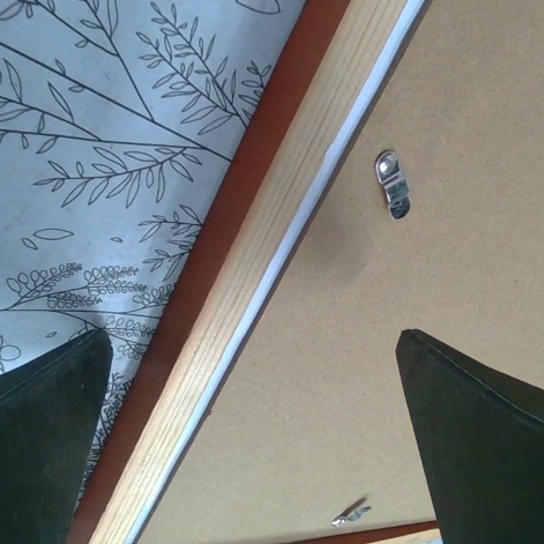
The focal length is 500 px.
Relative to the camera, the thin white strip sits at a depth of 135 millimetres.
The off-center distance of the thin white strip from the gripper centerline is 20 millimetres right.
